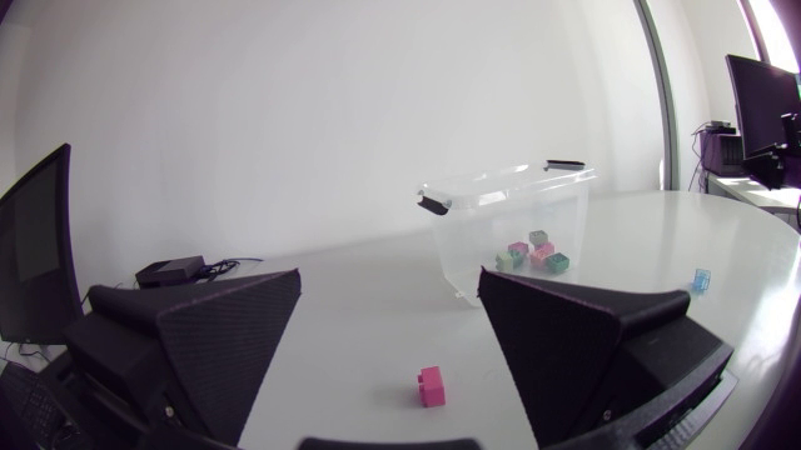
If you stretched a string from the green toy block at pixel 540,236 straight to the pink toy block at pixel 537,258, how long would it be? 39 millimetres
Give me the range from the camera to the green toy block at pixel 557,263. 415 millimetres
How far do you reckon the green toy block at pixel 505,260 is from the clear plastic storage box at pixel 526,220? 67 millimetres
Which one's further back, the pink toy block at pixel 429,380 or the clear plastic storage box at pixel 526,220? the clear plastic storage box
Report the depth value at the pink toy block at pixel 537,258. 402 millimetres
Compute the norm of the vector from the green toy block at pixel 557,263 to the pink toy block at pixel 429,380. 313 millimetres
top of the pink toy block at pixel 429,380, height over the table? 33 millimetres
